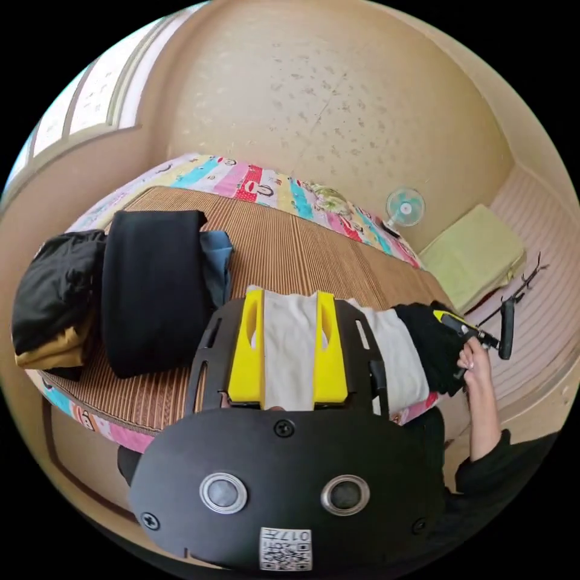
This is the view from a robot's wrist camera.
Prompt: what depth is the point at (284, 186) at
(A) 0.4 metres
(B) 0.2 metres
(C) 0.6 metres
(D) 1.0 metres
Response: D

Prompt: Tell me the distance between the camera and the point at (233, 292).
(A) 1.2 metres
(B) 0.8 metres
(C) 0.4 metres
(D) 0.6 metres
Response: C

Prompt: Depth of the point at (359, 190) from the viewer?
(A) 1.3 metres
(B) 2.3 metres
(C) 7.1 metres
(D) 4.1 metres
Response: A

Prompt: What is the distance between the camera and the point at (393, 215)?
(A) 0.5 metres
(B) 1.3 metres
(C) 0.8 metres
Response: B

